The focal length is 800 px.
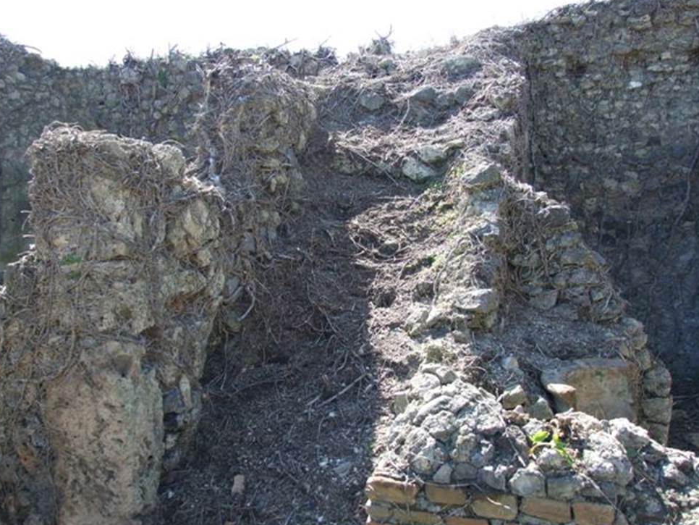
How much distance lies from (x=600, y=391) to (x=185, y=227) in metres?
2.48

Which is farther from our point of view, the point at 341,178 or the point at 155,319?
the point at 341,178

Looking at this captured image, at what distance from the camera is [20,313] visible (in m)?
4.09

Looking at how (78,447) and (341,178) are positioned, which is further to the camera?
(341,178)

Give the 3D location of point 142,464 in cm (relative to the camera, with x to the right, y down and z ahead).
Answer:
(-105, 102, 403)

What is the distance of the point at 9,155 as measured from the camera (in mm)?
8197

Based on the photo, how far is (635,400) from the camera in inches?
187

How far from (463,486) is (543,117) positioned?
555 cm

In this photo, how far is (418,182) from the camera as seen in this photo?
6.06 m

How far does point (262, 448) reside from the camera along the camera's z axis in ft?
14.0

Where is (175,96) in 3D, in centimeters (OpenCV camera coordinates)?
(-178, -169, 814)

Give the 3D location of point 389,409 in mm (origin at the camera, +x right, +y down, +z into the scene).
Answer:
(213, 780, 4241)

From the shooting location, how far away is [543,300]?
487 centimetres

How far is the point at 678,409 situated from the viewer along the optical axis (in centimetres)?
663

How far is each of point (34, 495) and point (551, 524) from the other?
261 cm

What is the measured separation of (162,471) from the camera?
4.19 m

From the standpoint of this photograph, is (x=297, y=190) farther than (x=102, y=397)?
Yes

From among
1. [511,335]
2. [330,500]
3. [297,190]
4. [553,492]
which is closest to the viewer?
[553,492]

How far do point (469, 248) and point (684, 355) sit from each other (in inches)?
146

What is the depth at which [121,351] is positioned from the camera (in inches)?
159

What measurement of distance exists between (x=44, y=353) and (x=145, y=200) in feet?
3.06

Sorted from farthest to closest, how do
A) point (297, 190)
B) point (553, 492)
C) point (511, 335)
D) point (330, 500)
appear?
point (297, 190)
point (511, 335)
point (330, 500)
point (553, 492)

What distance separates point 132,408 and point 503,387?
1.87 meters
